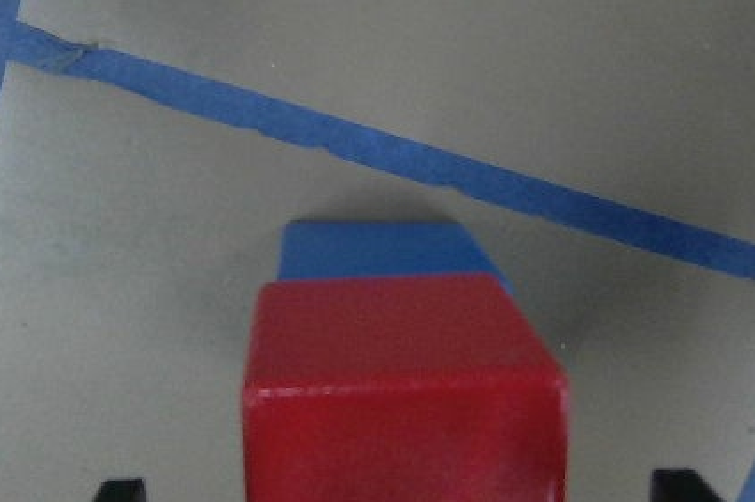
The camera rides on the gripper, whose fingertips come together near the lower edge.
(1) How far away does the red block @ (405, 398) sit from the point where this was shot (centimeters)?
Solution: 12.2
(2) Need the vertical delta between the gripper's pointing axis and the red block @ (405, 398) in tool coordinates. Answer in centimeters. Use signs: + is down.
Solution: -3.1
